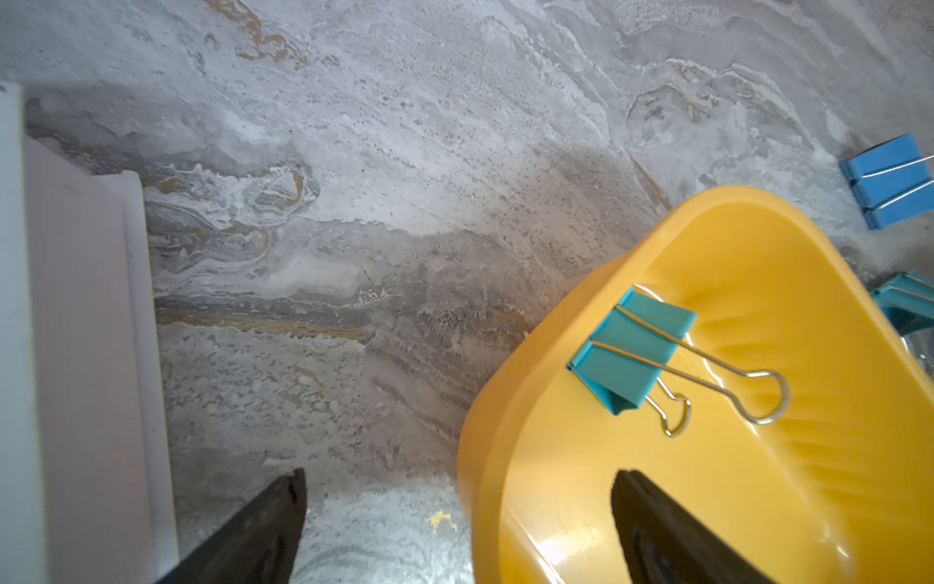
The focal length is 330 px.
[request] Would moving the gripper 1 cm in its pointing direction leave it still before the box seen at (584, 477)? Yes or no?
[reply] Yes.
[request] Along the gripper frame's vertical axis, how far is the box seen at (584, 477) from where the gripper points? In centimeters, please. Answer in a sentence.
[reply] Go 4.6 cm down.
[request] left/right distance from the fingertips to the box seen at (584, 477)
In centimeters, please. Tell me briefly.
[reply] Around 5.5 cm right.
